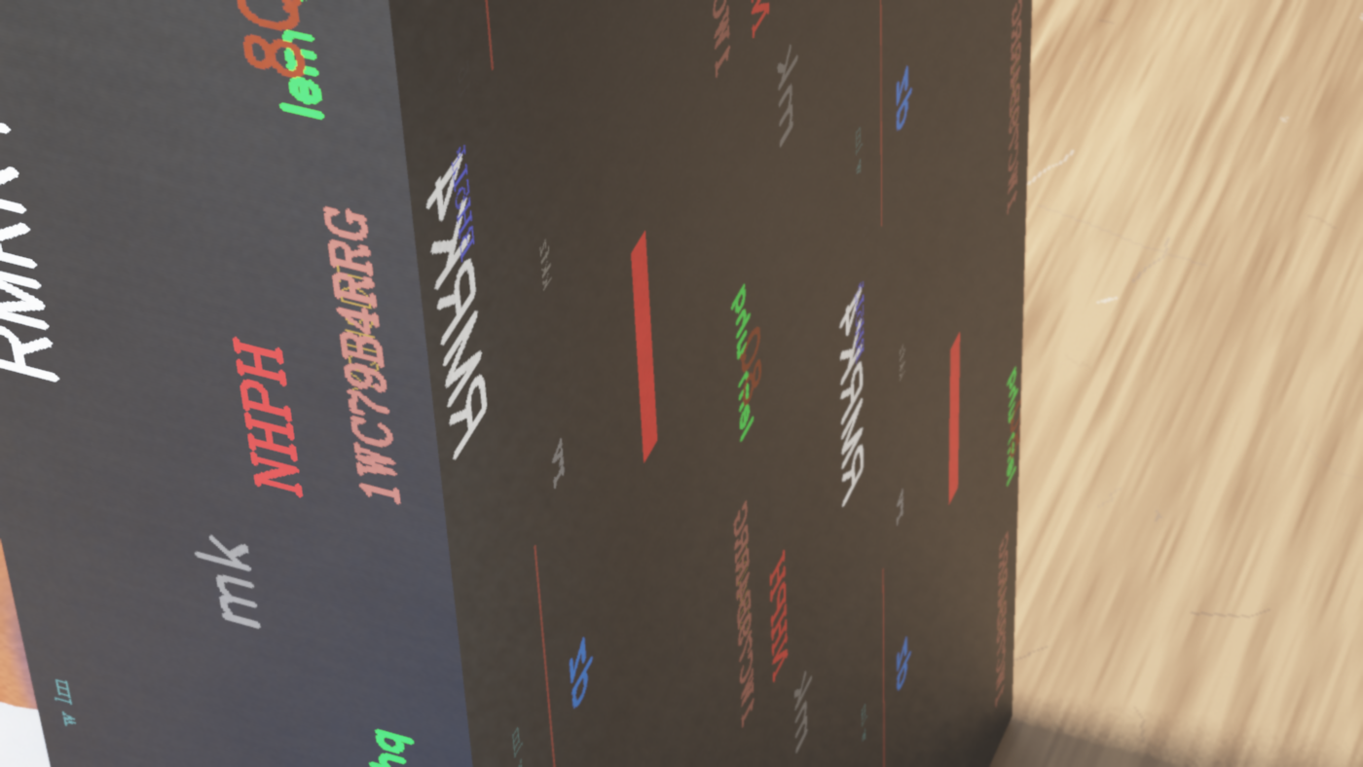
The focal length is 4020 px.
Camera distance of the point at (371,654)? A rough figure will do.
16 inches.
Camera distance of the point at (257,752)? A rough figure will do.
17 inches.
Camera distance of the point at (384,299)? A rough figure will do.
15 inches.
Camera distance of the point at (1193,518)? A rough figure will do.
28 inches.
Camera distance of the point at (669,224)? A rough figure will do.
17 inches.
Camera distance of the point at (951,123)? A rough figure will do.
21 inches.
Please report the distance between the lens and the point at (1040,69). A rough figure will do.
31 inches.
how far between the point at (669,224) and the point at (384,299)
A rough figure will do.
3 inches.
